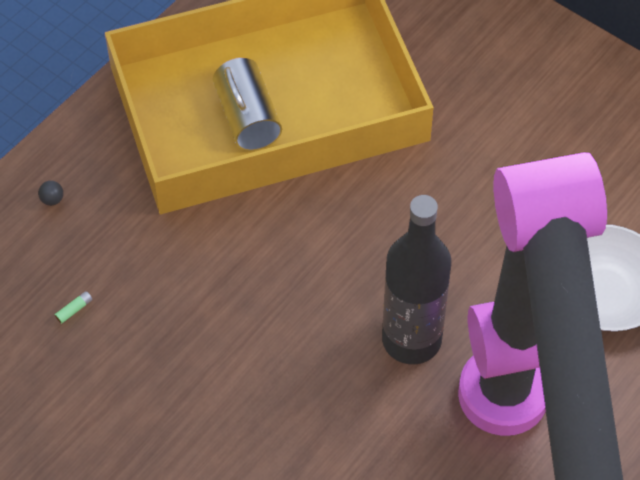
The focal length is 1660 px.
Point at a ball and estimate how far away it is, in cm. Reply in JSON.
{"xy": [50, 193], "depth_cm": 217.0}
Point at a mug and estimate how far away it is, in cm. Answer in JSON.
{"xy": [247, 104], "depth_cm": 220.0}
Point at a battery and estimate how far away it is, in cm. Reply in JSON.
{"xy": [73, 307], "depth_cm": 209.8}
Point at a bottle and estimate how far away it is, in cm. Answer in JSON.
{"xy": [416, 288], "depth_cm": 191.1}
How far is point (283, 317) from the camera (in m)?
2.105
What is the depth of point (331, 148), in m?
2.190
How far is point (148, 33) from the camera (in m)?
2.279
